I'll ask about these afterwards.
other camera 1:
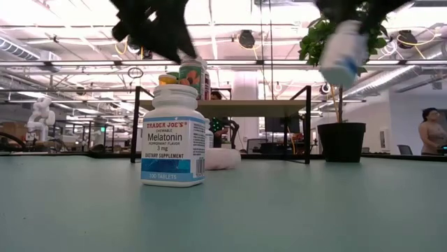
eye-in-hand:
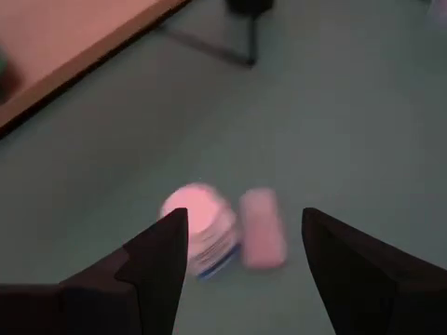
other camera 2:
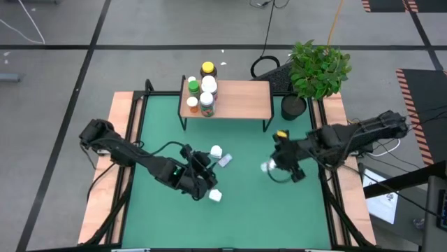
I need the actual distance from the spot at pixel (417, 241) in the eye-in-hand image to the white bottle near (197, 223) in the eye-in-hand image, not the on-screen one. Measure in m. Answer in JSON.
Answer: {"estimate_m": 0.196}
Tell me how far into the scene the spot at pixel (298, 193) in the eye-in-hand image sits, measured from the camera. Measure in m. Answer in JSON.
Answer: {"estimate_m": 0.303}
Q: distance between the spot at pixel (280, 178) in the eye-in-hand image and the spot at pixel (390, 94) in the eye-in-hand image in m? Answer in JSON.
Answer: {"estimate_m": 0.182}
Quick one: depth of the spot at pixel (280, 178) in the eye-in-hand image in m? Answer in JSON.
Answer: {"estimate_m": 0.316}
